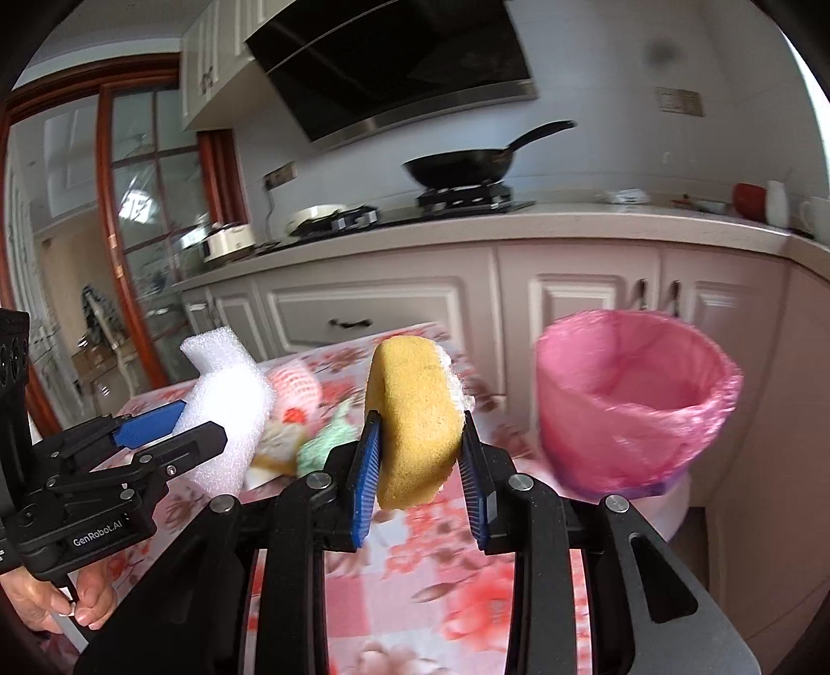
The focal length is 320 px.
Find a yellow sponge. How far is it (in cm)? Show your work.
Position in the image: (407, 388)
Edge pixels: (382, 424), (463, 413)
Apparent span = sqrt((463 - 382)**2 + (424 - 413)**2) = 82 px
Real span ~ 2.8 cm
Distance = focal length * real span / apparent span = 320 * 2.8 / 82 = 10.9 cm
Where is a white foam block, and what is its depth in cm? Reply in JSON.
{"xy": [232, 394], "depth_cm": 16.4}
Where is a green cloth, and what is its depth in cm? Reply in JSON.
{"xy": [312, 455], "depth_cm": 25.2}
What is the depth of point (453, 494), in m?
0.262
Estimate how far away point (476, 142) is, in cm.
92.7
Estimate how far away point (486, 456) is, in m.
0.094
